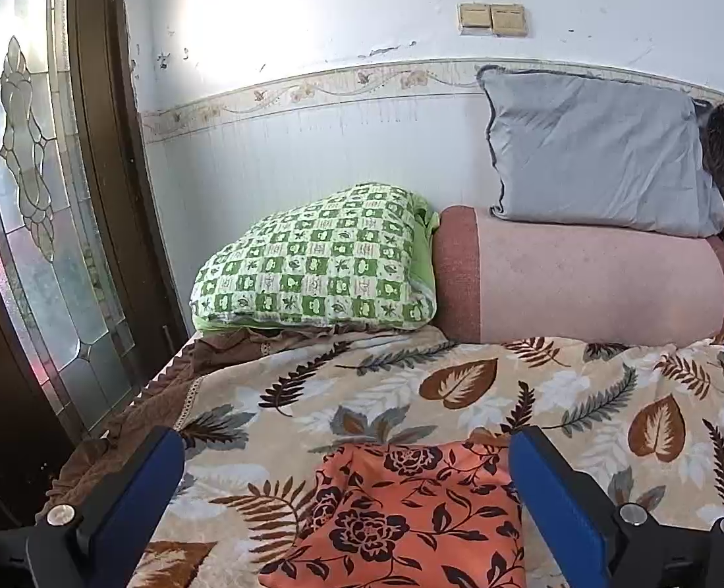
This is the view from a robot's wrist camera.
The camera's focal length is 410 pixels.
Prompt: quick check: the spot at pixel (514, 249) or the spot at pixel (195, 137) closer to cam? Answer in a sentence.
Response: Of the spot at pixel (195, 137) and the spot at pixel (514, 249), the one nearer the lens is the spot at pixel (514, 249).

Prompt: Estimate the real-world distance between the spot at pixel (47, 450) and the spot at pixel (547, 112). Roughly is fine. Answer in a sentence.
Response: The spot at pixel (47, 450) and the spot at pixel (547, 112) sit about 145 cm from each other.

Prompt: Distance of the spot at pixel (47, 450) from the lens? Roughly is fine. Answer in a sentence.
Response: The range from the camera to the spot at pixel (47, 450) is 72 cm.

Prompt: please estimate depth for the spot at pixel (462, 55)
Roughly is fine. Answer in a sentence.
Response: The depth at the spot at pixel (462, 55) is 89 cm.

Prompt: Estimate how far from the lens the spot at pixel (547, 112) is. Roughly is fine. Answer in a sentence.
Response: The spot at pixel (547, 112) has a depth from the camera of 80 cm.

Prompt: Which object lies further away from the lens, the spot at pixel (476, 108) or the spot at pixel (237, 407)? Answer in a sentence.
Response: Of the spot at pixel (476, 108) and the spot at pixel (237, 407), the one sitting further away is the spot at pixel (476, 108).

Prompt: distance from the spot at pixel (462, 55) to the spot at pixel (237, 407)? Roughly is fine. Answer in a sentence.
Response: The real-world distance between the spot at pixel (462, 55) and the spot at pixel (237, 407) is approximately 96 cm.

